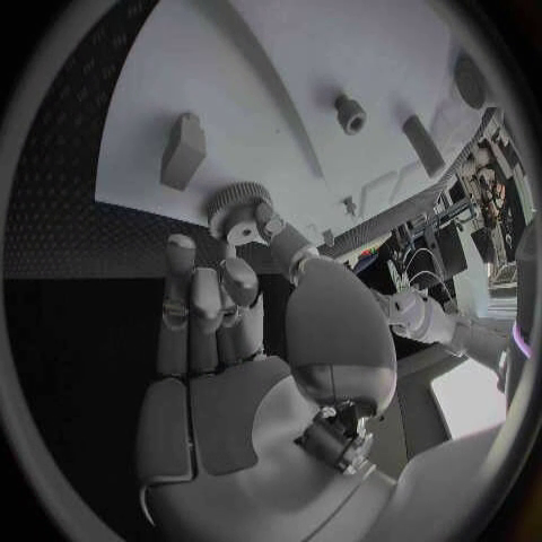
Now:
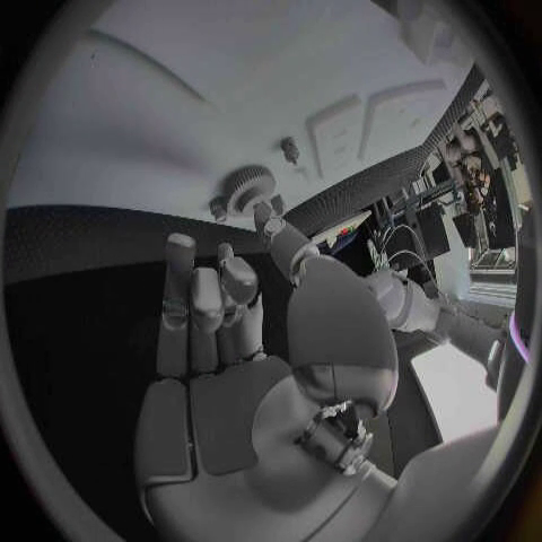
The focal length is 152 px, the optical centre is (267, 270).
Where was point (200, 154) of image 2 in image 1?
[299, 205]
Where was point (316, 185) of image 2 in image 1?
[355, 221]
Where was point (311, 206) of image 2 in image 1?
[346, 235]
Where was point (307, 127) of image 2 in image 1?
[362, 189]
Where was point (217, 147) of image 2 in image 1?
[310, 202]
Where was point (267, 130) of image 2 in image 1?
[340, 193]
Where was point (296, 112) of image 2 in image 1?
[359, 183]
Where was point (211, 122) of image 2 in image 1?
[315, 188]
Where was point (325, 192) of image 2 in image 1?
[360, 225]
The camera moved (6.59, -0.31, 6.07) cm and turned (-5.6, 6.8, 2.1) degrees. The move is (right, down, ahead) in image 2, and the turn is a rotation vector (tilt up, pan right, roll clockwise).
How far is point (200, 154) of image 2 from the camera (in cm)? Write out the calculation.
In image 1: (299, 205)
Lens distortion: too large to triangulate
Estimated depth ~ 9.8 cm
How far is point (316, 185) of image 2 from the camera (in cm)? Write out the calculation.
In image 1: (355, 221)
Lens distortion: too large to triangulate
Estimated depth ~ 23.1 cm
